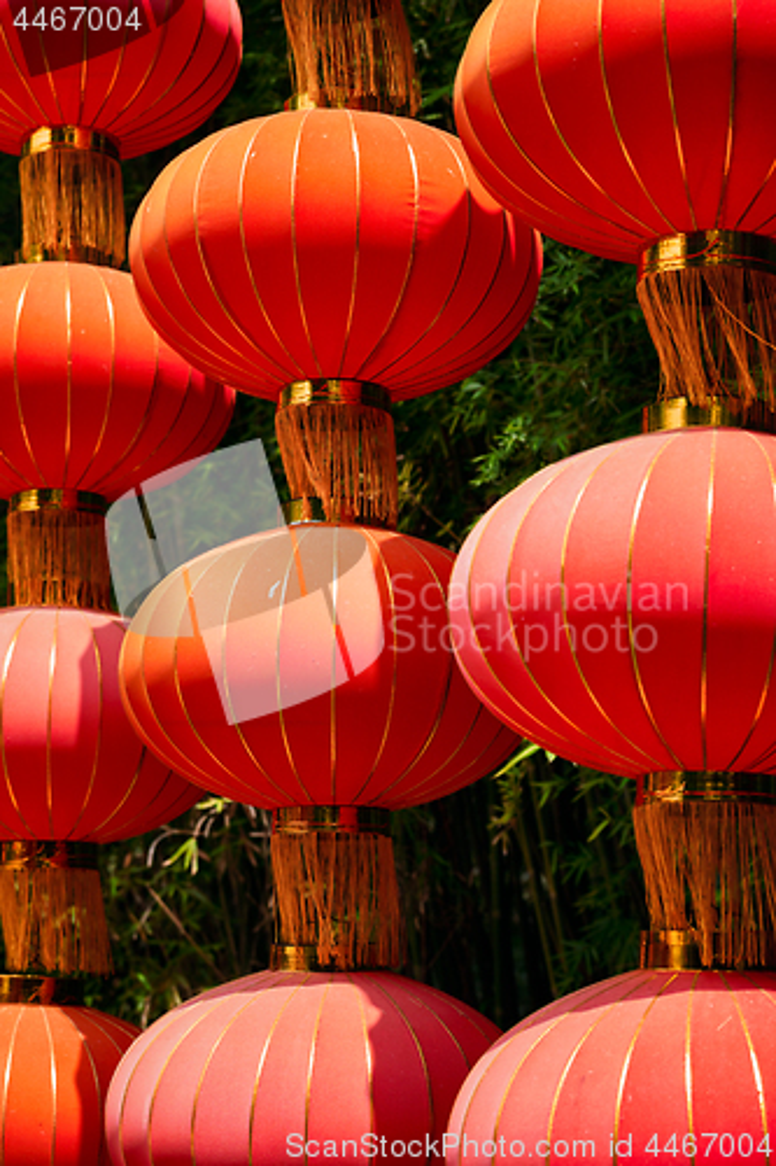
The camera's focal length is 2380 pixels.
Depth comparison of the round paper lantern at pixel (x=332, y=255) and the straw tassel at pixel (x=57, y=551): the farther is the straw tassel.
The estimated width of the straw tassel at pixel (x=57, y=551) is 0.14 m.
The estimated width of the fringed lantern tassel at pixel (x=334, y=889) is 0.12 m.
